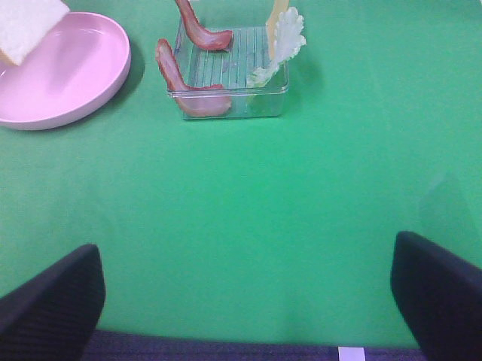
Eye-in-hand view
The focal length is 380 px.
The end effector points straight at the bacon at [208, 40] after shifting 0.035 m left and 0.049 m up.
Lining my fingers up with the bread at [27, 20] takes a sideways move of 0.237 m left.
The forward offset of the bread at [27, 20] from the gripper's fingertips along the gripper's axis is 0.369 m.
